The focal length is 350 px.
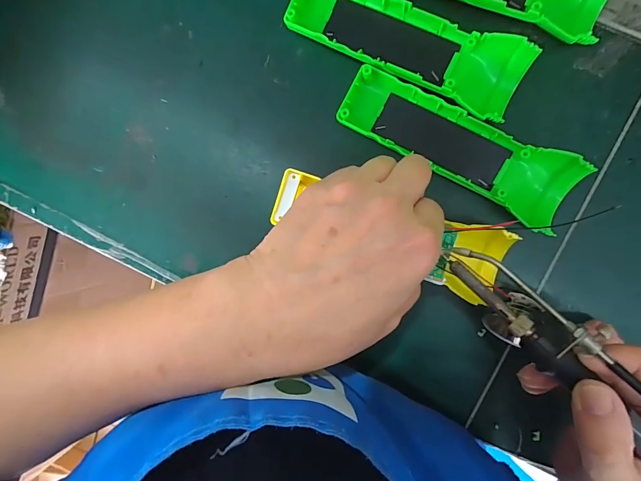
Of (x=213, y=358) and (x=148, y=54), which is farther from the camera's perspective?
(x=148, y=54)

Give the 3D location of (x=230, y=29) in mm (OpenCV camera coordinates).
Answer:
(-67, -158, 258)

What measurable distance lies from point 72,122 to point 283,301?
0.844 ft

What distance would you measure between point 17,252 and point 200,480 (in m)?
0.473

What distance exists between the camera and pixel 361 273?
0.150 m

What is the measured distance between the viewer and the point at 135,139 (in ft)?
0.901

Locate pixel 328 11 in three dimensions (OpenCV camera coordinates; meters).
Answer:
(0.006, -0.164, 0.244)

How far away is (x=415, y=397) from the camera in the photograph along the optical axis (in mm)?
264

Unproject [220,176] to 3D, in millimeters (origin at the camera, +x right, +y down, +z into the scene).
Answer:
(-77, -50, 272)

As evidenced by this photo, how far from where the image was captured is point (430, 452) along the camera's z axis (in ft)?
0.592

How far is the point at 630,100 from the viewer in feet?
0.743

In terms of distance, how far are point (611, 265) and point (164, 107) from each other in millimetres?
354

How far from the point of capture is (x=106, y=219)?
287 millimetres

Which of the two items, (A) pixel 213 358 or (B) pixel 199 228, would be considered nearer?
(A) pixel 213 358

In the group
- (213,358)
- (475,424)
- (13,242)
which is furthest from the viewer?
(13,242)

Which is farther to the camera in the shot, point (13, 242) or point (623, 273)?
point (13, 242)

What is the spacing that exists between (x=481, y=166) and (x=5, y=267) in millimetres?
555

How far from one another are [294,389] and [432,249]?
3.45 inches

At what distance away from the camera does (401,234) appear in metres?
0.154

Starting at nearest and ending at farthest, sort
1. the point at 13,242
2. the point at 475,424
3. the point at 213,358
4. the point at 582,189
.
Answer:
the point at 213,358 → the point at 582,189 → the point at 475,424 → the point at 13,242

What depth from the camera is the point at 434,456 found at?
17.9cm

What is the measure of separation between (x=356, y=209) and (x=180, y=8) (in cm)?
23.1

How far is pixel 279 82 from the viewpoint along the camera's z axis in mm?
258
